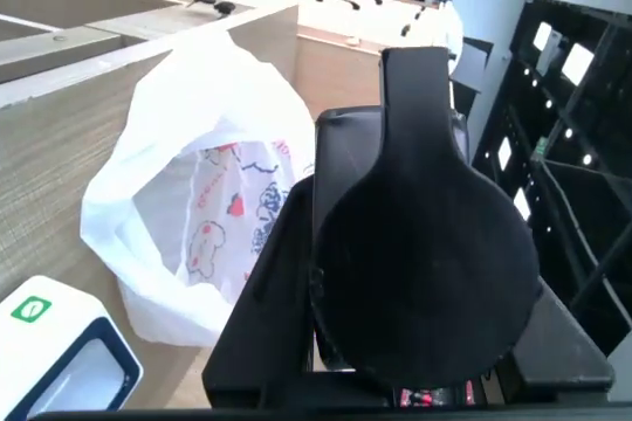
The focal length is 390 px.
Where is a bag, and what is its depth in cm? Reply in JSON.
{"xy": [208, 163], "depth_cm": 47.4}
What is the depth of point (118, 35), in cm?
42.0
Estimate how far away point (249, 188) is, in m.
0.500
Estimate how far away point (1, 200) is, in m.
0.242
